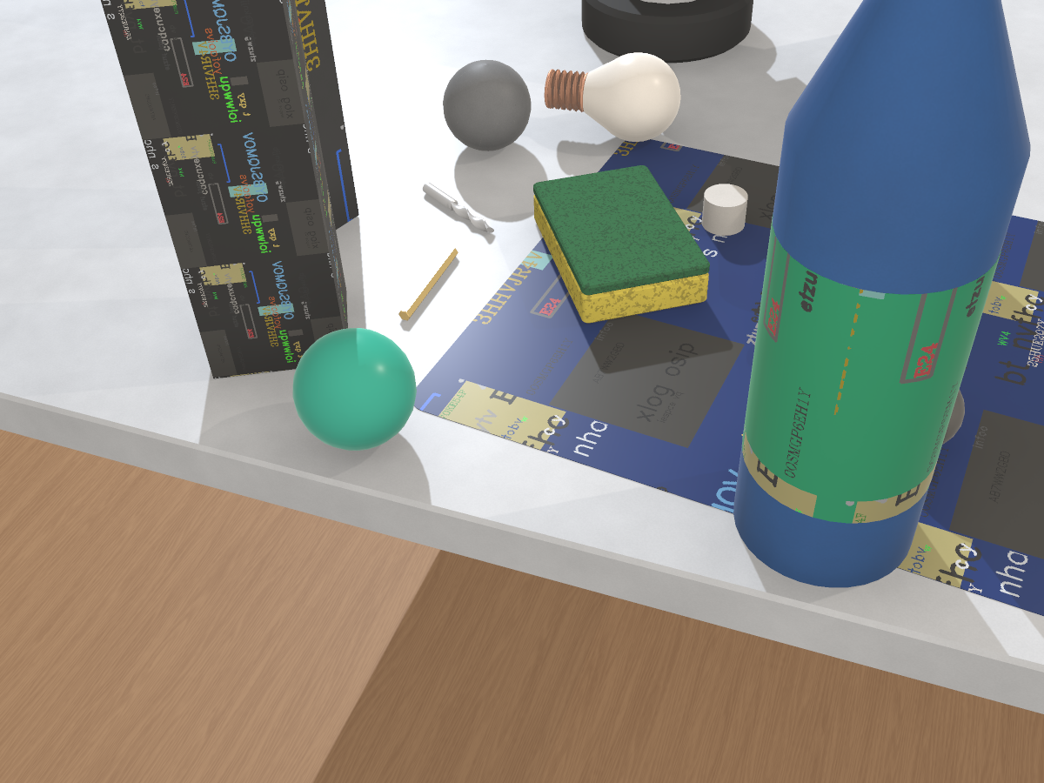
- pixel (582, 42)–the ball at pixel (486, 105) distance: 7.6 inches.
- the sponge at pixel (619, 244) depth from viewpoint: 23.5 inches.
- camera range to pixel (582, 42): 33.2 inches.
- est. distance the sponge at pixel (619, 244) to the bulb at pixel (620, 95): 5.5 inches.
